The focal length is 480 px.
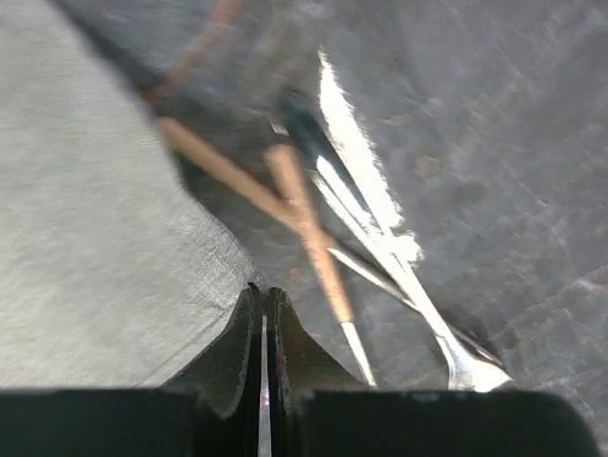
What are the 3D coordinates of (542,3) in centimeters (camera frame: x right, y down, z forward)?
(7.8, -7.4, 16.2)

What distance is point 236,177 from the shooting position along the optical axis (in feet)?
0.590

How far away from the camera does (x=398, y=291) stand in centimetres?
20.6

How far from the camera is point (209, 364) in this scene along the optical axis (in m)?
0.087

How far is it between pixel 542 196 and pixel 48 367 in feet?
0.741

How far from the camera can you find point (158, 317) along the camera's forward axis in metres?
0.204

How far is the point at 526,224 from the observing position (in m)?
0.196

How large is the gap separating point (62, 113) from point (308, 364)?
5.27 inches

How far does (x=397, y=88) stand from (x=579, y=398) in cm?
18.0

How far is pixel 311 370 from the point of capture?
0.084 metres

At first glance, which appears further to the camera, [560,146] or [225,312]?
[225,312]

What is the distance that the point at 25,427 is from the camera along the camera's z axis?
31 mm

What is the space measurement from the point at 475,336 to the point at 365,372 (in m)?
0.052

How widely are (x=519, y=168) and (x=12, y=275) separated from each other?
0.208 meters

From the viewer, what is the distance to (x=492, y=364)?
0.222m

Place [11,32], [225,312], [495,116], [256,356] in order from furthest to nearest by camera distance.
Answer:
[225,312] → [495,116] → [11,32] → [256,356]

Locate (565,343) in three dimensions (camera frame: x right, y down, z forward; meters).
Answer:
(0.119, 0.053, 0.223)

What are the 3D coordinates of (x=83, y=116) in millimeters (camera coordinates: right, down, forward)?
(-79, -40, 166)

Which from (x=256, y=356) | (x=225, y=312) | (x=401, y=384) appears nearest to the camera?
(x=256, y=356)

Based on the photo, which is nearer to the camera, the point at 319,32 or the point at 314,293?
the point at 319,32

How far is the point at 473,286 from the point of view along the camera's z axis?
0.680 ft

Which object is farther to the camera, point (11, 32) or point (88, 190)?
point (88, 190)
